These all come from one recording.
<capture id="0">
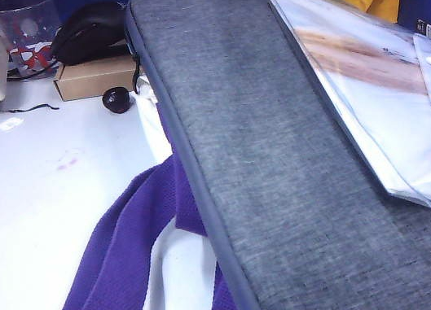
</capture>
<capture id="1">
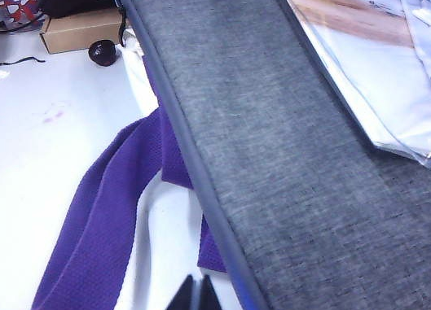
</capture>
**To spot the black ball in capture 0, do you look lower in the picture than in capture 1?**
yes

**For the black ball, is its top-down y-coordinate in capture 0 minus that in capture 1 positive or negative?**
positive

